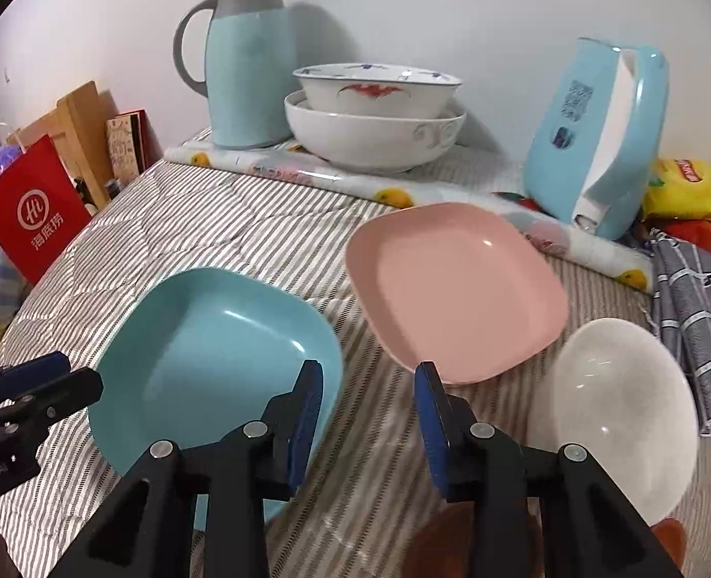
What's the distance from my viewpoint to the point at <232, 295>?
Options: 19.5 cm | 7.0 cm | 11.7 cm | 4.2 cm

19.5 cm

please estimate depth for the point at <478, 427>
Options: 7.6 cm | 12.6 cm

7.6 cm

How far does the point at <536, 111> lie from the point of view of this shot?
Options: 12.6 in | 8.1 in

12.6 in

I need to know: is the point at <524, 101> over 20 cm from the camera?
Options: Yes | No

Yes

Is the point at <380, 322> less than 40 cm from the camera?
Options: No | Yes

Yes

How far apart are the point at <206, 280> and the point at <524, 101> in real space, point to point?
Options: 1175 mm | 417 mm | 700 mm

417 mm

